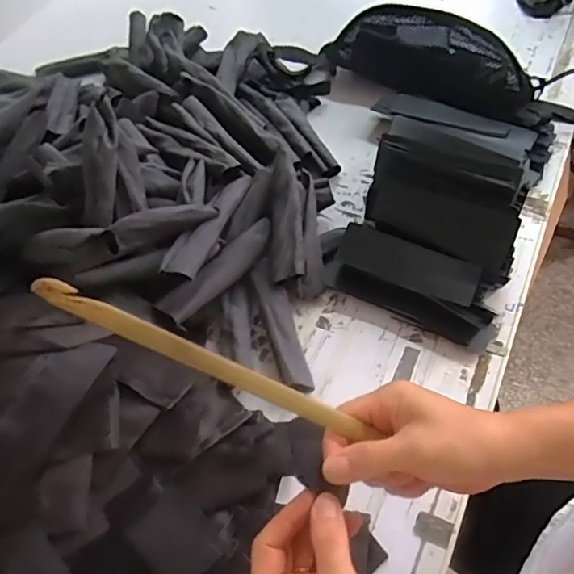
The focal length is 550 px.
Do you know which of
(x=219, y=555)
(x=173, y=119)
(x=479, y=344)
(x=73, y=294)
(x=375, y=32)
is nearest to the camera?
(x=73, y=294)

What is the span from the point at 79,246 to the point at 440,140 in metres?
0.396

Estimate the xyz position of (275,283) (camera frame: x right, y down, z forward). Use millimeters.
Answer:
(-9, -3, 584)

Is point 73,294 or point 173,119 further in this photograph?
point 173,119

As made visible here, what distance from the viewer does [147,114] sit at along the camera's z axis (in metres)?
0.693

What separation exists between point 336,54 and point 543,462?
0.623 meters

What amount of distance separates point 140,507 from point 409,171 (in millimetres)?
413

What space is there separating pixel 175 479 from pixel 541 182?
0.542 m

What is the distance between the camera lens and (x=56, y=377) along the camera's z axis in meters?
0.501

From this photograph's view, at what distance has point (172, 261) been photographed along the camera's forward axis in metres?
0.550

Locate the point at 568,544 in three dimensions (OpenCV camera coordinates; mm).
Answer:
(225, 206, 413)

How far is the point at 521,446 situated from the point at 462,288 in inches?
9.11

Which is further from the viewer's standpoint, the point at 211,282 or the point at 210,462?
the point at 211,282

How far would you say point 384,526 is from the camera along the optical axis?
475 millimetres

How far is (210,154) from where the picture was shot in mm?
628

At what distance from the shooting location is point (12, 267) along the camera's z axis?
599 mm

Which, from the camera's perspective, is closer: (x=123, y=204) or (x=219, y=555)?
(x=219, y=555)

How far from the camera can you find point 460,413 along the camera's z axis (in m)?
0.357

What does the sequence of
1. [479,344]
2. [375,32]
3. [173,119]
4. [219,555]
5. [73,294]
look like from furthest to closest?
[375,32] → [173,119] → [479,344] → [219,555] → [73,294]

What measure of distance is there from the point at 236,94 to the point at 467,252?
36.5cm

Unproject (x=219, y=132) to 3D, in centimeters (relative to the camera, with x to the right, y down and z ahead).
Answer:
(-7.6, -18.4, 66.5)

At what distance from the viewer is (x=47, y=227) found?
60.2 cm

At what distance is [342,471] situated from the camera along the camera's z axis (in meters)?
0.343
